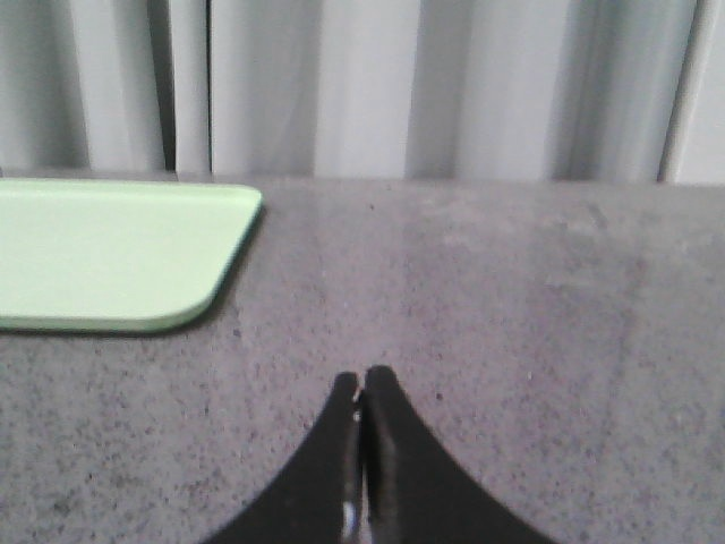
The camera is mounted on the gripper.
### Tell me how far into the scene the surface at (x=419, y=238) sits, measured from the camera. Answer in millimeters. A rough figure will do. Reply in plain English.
The estimated depth of the surface at (x=419, y=238) from the camera is 480 mm.

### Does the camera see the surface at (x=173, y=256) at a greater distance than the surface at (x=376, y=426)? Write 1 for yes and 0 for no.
1

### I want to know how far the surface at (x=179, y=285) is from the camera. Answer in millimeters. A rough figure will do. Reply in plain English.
From where the picture was taken, the surface at (x=179, y=285) is about 378 mm away.

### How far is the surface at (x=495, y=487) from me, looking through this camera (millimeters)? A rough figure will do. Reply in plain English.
The distance between the lens and the surface at (x=495, y=487) is 223 mm.

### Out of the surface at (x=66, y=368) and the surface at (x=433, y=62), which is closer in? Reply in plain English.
Weighing the surface at (x=66, y=368) against the surface at (x=433, y=62) for camera distance, the nearer is the surface at (x=66, y=368).

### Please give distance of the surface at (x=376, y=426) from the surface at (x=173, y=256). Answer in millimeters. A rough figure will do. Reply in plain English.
The direct distance between the surface at (x=376, y=426) and the surface at (x=173, y=256) works out to 367 mm.

